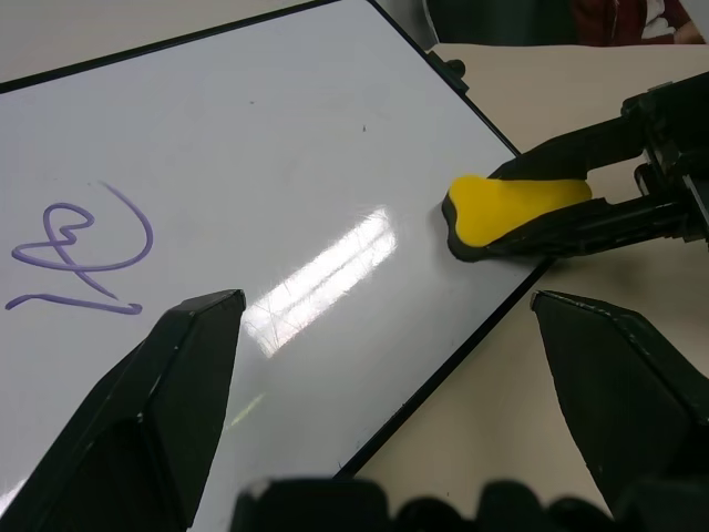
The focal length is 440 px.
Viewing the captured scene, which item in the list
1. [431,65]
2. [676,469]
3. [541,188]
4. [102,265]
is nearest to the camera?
[676,469]

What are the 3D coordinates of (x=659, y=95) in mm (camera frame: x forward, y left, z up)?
(172, -124, 71)

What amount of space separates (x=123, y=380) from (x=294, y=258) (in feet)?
0.402

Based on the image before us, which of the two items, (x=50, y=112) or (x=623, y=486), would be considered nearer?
(x=623, y=486)

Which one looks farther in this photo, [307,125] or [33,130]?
[307,125]

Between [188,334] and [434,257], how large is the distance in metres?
0.155

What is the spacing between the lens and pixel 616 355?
2.86 inches

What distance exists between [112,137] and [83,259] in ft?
0.187

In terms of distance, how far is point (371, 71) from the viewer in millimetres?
254

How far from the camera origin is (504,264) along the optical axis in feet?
0.736

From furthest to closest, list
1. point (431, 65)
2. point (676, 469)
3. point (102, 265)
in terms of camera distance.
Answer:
point (431, 65), point (102, 265), point (676, 469)

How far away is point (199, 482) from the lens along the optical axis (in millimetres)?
76

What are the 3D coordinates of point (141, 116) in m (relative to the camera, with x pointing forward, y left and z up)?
(0.188, 0.093, 0.068)

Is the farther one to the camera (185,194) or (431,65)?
(431,65)

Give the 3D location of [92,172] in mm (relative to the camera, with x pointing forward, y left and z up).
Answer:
(171, 104, 40)

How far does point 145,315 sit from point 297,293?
2.24 inches

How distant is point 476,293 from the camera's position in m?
0.210

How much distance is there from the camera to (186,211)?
177 millimetres

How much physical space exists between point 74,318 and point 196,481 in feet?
0.336

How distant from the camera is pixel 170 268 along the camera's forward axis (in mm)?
165

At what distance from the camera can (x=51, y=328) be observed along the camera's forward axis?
14.4cm

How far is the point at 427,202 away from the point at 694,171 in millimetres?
111

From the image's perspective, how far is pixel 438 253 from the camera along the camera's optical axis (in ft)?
0.697
